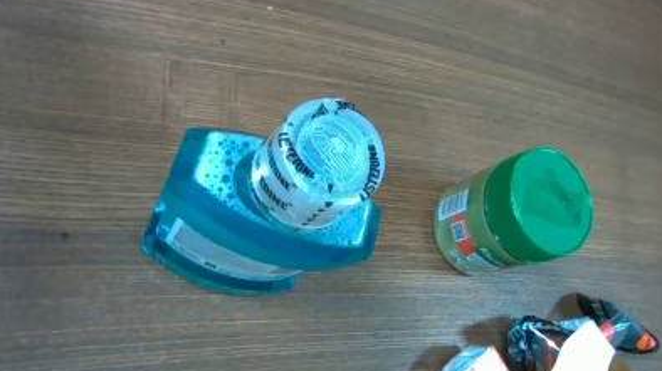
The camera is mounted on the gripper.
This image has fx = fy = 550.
need width of the green-lidded jar seen at (514, 214)
Answer in a sentence. Answer: To grasp the green-lidded jar seen at (514, 214), the gripper must open about 2.3 inches.
I'm curious how long the green-lidded jar seen at (514, 214) is. Answer in a sentence. Answer: In the real world, the longest dimension of the green-lidded jar seen at (514, 214) is about 3.9 inches.
How far does the camera sit from the blue bottle seen at (264, 215)? Answer in a sentence. Answer: The depth of the blue bottle seen at (264, 215) is 6.7 inches.
